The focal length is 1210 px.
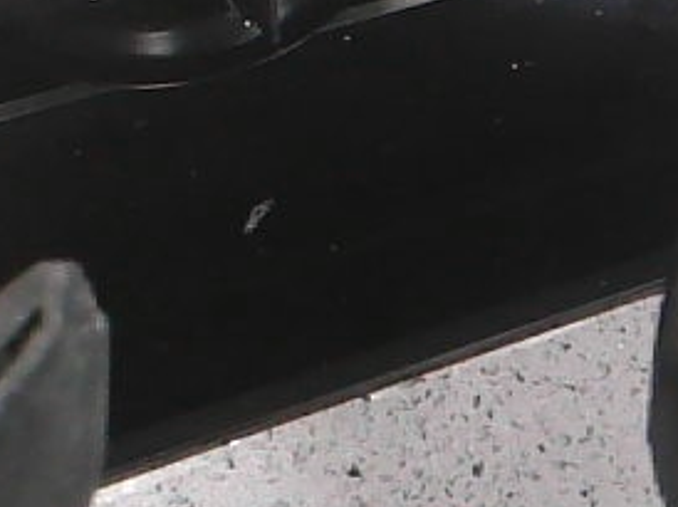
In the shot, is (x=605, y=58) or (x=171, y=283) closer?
(x=171, y=283)

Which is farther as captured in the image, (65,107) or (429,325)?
(65,107)

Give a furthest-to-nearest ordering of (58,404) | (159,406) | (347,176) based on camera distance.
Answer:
(347,176)
(159,406)
(58,404)

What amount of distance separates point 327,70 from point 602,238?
0.079m

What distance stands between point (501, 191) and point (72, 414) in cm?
18.4

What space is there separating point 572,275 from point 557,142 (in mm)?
36

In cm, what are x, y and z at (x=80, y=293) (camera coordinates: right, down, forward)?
(-2.2, 0.3, 10.8)

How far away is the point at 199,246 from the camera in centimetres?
27.6

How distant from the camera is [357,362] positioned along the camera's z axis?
260mm

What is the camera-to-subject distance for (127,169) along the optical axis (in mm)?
286

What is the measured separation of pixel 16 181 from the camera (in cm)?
28.6

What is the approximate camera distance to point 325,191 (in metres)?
0.281

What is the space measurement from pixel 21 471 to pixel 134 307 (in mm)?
174

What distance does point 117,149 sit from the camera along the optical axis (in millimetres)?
289

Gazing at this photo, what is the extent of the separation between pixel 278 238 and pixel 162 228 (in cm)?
2.6

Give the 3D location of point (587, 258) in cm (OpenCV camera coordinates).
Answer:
(5.5, 0.1, 26.9)

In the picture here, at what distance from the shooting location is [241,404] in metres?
0.257

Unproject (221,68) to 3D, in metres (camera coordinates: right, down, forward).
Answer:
(-0.029, -0.046, 0.300)

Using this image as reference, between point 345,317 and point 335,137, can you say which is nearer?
point 345,317

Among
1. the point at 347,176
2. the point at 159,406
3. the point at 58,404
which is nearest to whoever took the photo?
the point at 58,404

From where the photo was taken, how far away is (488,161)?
0.927ft

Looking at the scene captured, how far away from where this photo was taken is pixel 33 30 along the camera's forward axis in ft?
1.012

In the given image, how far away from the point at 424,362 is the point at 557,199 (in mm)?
50
